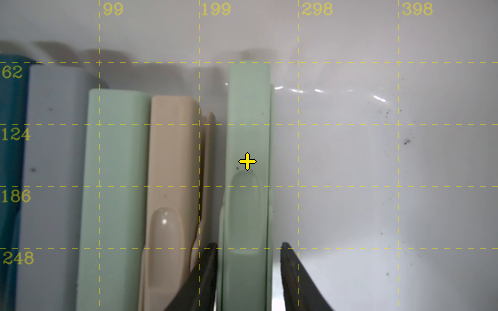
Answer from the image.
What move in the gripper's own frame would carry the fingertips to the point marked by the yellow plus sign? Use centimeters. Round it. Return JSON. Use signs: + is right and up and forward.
{"right_cm": 0, "up_cm": 5, "forward_cm": 1}
